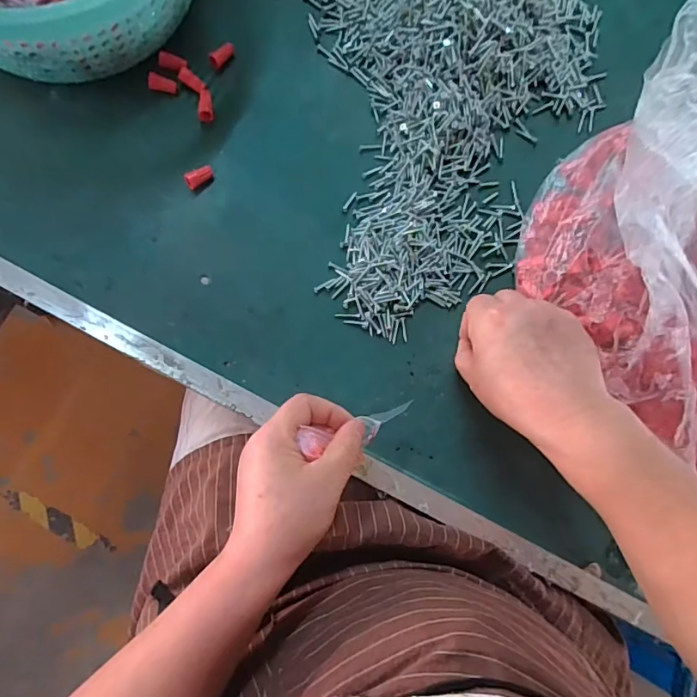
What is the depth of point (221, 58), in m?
0.40
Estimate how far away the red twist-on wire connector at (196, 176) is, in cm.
39.7
